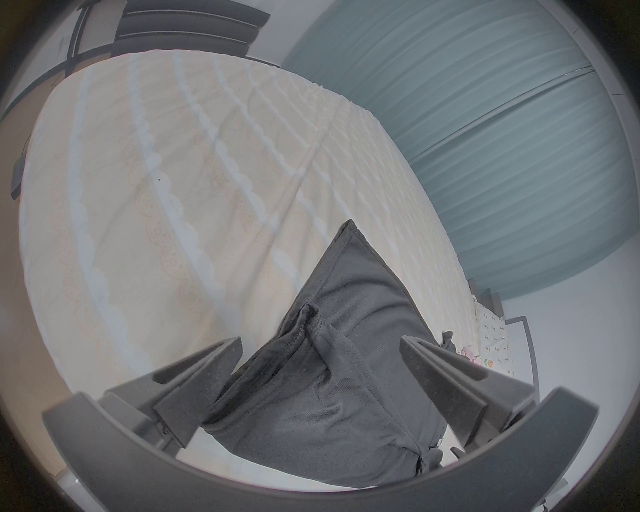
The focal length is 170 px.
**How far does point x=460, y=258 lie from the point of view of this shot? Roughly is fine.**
1.34 meters

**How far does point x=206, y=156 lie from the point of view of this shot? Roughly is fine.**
0.15 meters

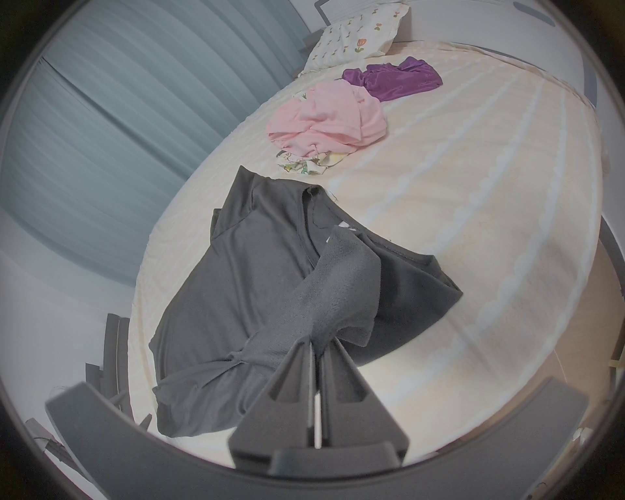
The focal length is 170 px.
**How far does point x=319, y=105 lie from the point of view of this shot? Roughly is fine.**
0.20 meters

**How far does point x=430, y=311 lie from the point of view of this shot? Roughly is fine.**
0.11 meters

